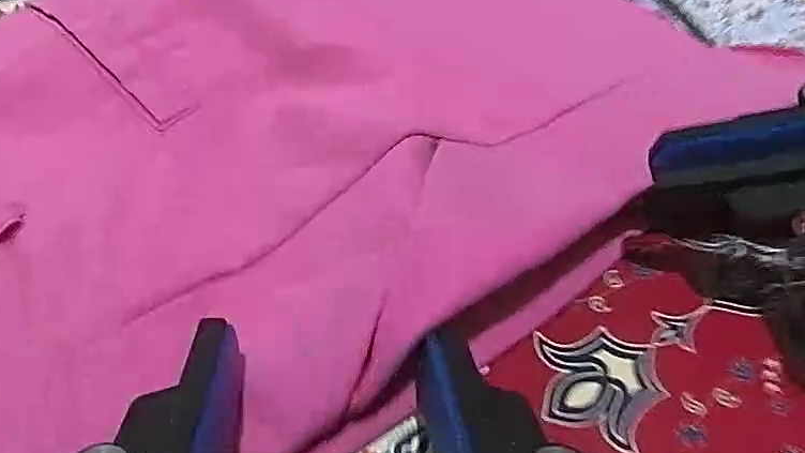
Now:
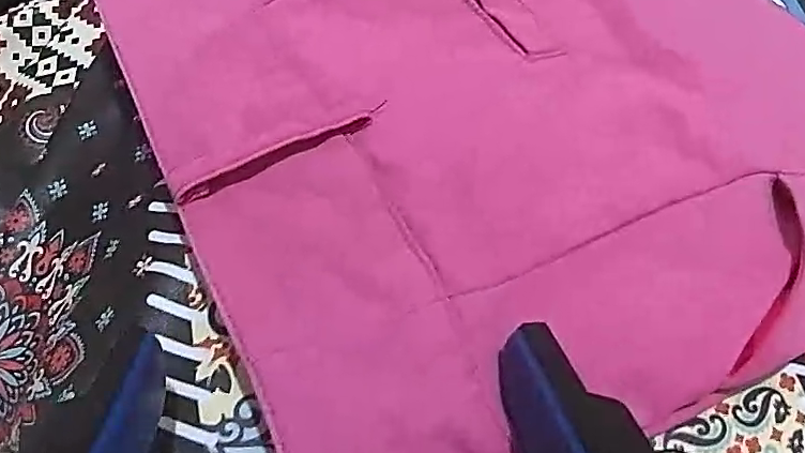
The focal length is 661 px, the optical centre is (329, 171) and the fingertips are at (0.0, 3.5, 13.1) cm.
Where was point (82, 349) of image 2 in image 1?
out of view
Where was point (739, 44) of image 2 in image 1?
[445, 11]
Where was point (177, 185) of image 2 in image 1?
out of view
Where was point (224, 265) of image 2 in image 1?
out of view
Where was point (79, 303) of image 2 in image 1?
out of view
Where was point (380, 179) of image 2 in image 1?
[34, 279]
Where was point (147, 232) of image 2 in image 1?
out of view
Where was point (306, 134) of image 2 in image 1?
out of view
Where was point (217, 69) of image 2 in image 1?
out of view
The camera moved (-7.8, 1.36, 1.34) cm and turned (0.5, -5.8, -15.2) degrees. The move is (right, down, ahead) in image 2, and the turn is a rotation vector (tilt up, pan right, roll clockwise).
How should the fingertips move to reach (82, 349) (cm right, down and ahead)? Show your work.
Match in image 1: out of view, so can't triangulate
Depth by eye ≈ 15.2 cm
Right of the camera ≈ -6.1 cm
Down from the camera ≈ 4.4 cm
From the fingertips = (right, down, depth) - fingertips = (-6.1, 4.4, 15.2) - (0.0, 3.5, 13.1) = (-6.1, 0.9, 2.1) cm
If I closed now, would that point be between the fingertips? no
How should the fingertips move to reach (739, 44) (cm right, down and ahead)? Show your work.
Match in image 1: (445, 11)
Lens distortion: too large to triangulate
Depth by eye ≈ 20.7 cm
Right of the camera ≈ 15.1 cm
Down from the camera ≈ -4.7 cm
From the fingertips = (right, down, depth) - fingertips = (15.1, -4.7, 20.7) - (0.0, 3.5, 13.1) = (15.1, -8.2, 7.6) cm
If I closed now, would that point be between the fingertips? no
